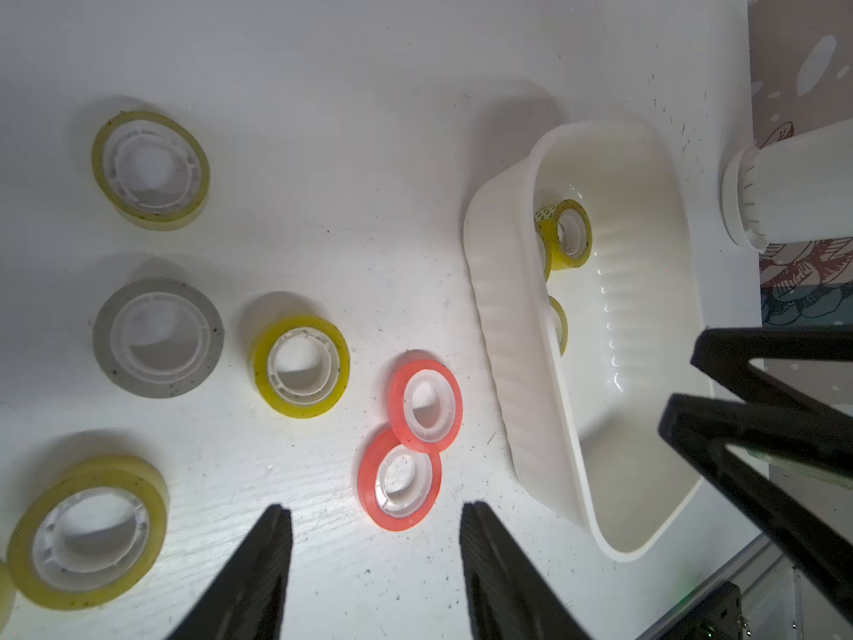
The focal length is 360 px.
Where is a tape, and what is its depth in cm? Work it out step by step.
Location: (74, 567)
Edge pixels: (48, 489), (138, 581)
Apparent size = sqrt((138 - 48)^2 + (581 - 489)^2) = 129 px
True size ≈ 4.8 cm
Depth = focal length * true size / apparent size = 360 * 4.8 / 129 = 13.4 cm
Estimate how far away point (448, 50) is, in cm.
24.2
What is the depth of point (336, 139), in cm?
20.3
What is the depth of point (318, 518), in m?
0.193
